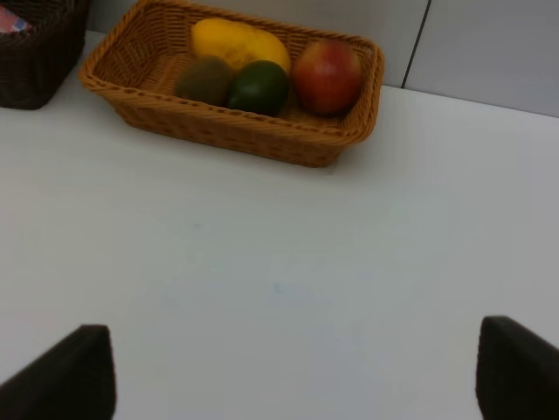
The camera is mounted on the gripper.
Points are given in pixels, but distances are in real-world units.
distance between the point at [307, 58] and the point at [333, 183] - 0.14 metres
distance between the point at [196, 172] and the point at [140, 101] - 0.09 metres
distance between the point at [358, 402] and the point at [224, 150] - 0.30 metres
